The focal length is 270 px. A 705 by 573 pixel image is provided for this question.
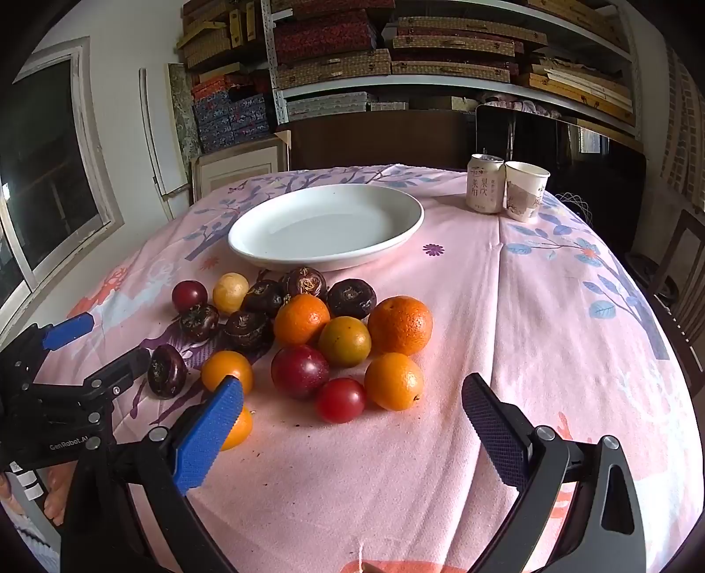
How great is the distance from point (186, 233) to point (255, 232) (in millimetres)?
200

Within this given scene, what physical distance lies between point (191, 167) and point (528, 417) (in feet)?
5.91

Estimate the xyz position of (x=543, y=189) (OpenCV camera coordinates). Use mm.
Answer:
(279, -164, 306)

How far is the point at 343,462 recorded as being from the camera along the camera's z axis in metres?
0.14

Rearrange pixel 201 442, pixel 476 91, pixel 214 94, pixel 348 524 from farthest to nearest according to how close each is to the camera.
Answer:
pixel 214 94, pixel 476 91, pixel 348 524, pixel 201 442

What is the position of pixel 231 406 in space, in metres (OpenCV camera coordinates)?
(-0.049, 0.042, 0.095)

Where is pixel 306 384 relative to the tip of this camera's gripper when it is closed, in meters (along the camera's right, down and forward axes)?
(-0.031, 0.015, 0.030)

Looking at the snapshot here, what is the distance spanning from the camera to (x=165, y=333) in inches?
9.50

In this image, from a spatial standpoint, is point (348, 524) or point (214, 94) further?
point (214, 94)

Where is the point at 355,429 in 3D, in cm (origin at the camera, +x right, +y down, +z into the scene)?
(0.1, 8.0, 15.6)

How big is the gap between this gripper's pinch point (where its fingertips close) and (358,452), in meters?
0.06

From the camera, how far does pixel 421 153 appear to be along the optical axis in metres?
1.04

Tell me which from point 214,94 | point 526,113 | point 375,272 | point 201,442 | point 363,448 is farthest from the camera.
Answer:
point 214,94

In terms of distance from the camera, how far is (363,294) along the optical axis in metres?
0.23

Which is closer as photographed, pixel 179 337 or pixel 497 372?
pixel 497 372

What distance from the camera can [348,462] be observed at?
139mm

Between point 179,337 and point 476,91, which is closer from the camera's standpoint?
point 179,337

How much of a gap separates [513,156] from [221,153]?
1.44 metres

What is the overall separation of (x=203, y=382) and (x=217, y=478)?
67 millimetres

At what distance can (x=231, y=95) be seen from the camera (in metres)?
1.10

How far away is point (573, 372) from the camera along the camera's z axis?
156mm

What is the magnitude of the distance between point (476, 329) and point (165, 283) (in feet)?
1.29

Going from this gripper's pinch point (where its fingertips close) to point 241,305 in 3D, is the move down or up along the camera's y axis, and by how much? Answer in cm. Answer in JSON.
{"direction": "up", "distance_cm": 3.2}

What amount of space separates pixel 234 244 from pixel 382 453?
274 millimetres

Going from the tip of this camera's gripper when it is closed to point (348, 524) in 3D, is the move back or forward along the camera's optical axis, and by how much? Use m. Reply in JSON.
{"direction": "back", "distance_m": 0.022}

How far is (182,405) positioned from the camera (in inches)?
6.86

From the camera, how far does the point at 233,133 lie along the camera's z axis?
122.4 centimetres
